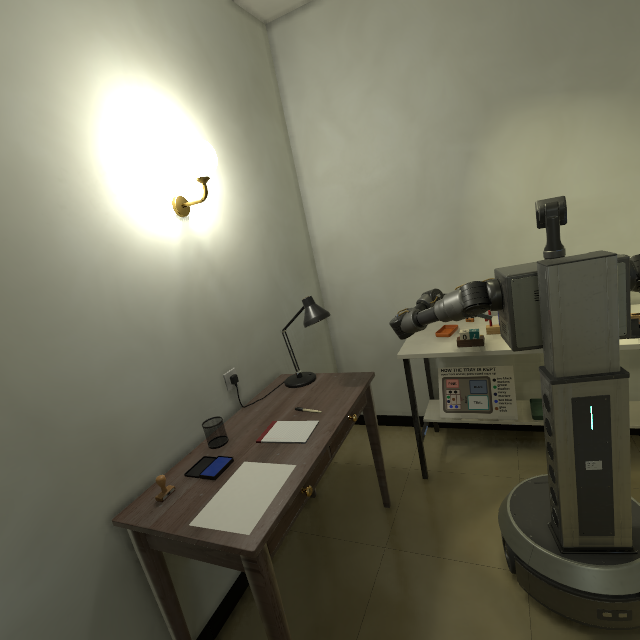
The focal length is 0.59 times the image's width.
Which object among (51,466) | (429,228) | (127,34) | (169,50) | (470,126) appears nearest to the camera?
(51,466)

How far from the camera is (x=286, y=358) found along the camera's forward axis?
225.3 cm

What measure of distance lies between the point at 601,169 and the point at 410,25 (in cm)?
124.4

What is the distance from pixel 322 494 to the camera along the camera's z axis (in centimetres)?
226.7

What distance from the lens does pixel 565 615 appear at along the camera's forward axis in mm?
1325

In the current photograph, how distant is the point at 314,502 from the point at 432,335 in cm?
117.4

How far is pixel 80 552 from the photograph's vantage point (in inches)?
44.64

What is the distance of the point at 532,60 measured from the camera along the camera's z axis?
1.90m

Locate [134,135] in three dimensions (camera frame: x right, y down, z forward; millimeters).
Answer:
(-688, -684, 1429)

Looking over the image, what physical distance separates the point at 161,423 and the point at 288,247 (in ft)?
4.35

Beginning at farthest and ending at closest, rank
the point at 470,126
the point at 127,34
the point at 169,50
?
the point at 470,126 > the point at 169,50 > the point at 127,34

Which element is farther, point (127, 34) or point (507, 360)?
point (507, 360)

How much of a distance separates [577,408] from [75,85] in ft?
6.21

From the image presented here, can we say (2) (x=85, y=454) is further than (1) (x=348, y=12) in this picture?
No

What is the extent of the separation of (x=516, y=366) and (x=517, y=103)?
4.795 ft

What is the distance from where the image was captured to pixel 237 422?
5.535 feet

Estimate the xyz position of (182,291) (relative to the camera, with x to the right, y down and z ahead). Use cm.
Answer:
(-56.2, -11.7, 157.6)

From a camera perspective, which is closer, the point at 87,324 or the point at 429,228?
the point at 87,324

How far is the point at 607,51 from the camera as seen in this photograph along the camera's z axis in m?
1.79

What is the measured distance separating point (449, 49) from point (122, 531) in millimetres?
2608

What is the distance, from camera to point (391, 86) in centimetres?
218.5

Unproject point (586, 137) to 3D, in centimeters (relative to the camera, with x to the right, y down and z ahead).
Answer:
(131.9, -90.3, 190.8)

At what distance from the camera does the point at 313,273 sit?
266.4cm
